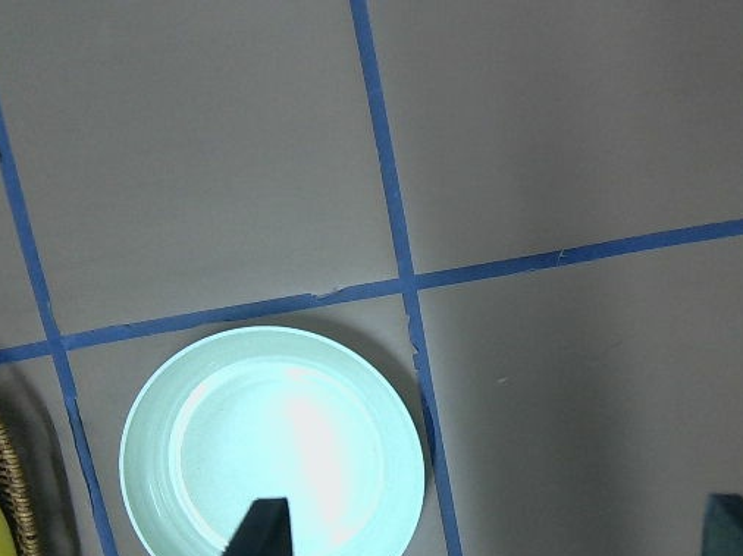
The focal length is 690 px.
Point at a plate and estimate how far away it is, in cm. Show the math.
Pixel: (260, 411)
Endpoints: (128, 416), (418, 515)
Apparent span = √((418 - 128)² + (515 - 416)²) = 306 px
True span ≈ 19.8 cm
Distance = focal length · true span / apparent span = 690 · 19.8 / 306 = 44.6 cm
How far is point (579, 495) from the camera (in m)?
0.468
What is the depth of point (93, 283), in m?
0.447
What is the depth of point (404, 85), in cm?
42.1
